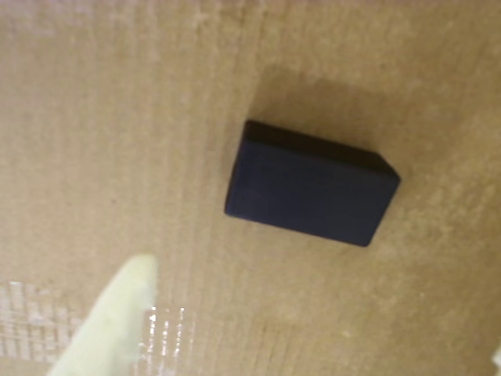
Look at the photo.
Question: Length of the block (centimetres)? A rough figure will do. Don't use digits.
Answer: three centimetres

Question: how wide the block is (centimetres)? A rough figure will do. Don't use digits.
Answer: two centimetres

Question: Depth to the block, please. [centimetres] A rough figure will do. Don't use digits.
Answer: fourteen centimetres

